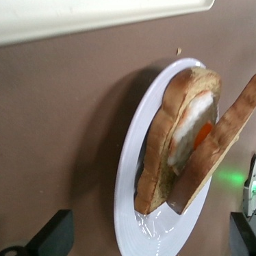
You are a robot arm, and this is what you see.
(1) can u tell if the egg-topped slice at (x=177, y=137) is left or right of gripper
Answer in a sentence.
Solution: I'm going with right.
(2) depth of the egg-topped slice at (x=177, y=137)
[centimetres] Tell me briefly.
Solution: Close to 23.6 centimeters.
